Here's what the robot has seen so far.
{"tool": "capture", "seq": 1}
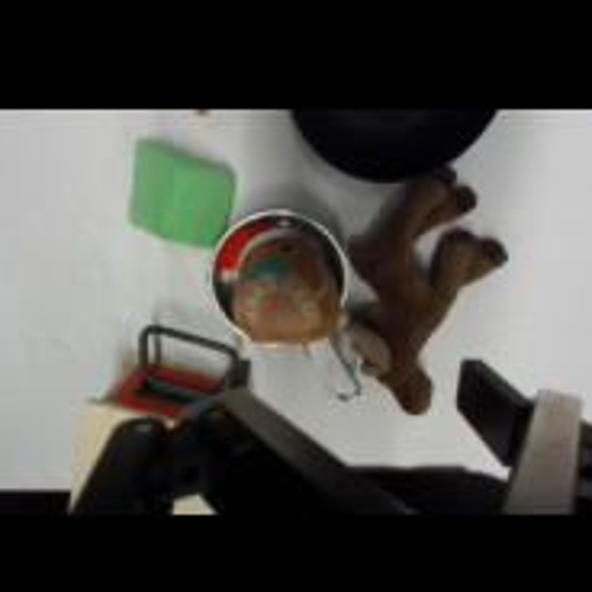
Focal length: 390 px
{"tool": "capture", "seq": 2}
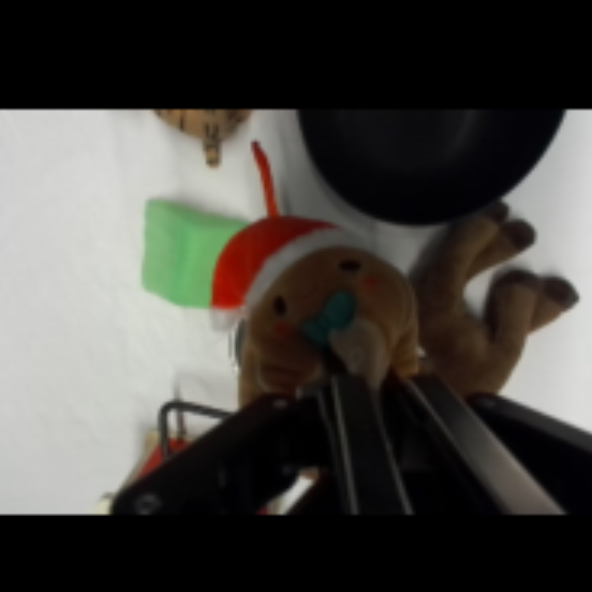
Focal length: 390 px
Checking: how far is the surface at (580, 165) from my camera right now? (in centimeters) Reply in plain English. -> The surface at (580, 165) is at a depth of 33 cm.
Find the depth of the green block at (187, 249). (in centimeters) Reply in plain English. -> By my estimate, the green block at (187, 249) is 31 cm from the camera.
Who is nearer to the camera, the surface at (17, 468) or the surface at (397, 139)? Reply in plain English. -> Looking at the surface at (17, 468) and the surface at (397, 139), what sits nearer the lens is the surface at (397, 139).
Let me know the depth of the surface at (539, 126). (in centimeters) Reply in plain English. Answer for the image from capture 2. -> Along the camera's viewing axis, the surface at (539, 126) is 28 cm out.
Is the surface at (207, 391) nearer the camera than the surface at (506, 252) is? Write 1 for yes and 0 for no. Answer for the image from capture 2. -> 0
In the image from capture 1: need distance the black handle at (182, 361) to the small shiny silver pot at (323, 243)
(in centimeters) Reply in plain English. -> The black handle at (182, 361) and the small shiny silver pot at (323, 243) are 22 cm apart.
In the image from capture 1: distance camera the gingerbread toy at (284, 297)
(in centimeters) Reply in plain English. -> Seen from the camera, the gingerbread toy at (284, 297) lies at a depth of 34 cm.
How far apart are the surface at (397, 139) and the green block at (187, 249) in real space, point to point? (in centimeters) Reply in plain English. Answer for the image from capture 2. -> Straight-line distance, the surface at (397, 139) to the green block at (187, 249): 19 cm.
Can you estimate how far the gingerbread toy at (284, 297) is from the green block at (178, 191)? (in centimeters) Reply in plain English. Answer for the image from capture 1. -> The distance from the green block at (178, 191) to the gingerbread toy at (284, 297) is 14 cm.
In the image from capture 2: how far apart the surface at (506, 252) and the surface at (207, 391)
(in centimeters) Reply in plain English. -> The distance of the surface at (506, 252) from the surface at (207, 391) is about 30 cm.
